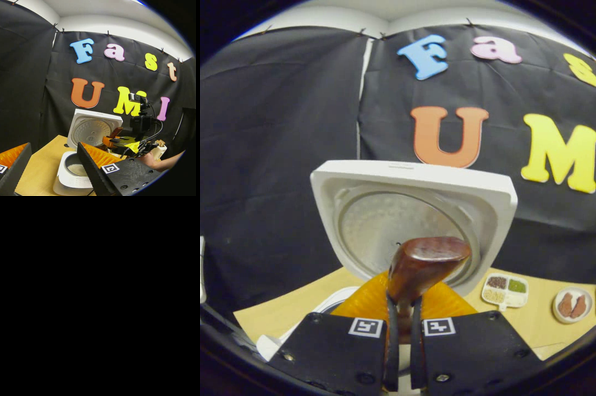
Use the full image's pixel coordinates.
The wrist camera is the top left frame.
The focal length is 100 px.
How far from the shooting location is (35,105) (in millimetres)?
763

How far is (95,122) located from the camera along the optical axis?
1.320 ft

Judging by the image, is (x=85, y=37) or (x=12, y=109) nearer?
(x=12, y=109)

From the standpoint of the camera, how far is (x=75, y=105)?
896mm

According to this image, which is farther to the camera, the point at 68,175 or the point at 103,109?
the point at 103,109

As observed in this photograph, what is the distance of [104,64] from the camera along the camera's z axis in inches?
37.40

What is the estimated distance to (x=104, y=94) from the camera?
0.933 meters

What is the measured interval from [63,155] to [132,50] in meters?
1.218

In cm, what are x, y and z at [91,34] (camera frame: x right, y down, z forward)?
(1.3, -82.3, 94.6)

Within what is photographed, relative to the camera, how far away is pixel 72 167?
1.194ft

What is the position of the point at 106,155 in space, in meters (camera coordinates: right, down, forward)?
(0.018, 0.080, 0.108)

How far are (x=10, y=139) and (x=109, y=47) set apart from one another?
54.43 inches

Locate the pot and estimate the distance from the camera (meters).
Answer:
(74, 167), 0.368 meters

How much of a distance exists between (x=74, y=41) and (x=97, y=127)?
1.013m

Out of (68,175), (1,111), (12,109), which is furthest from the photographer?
(12,109)

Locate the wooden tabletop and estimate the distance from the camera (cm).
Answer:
(43, 171), 29.3 cm

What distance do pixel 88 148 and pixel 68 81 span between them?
86.2 centimetres

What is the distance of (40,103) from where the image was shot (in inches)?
32.38

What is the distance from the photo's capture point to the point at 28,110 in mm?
686
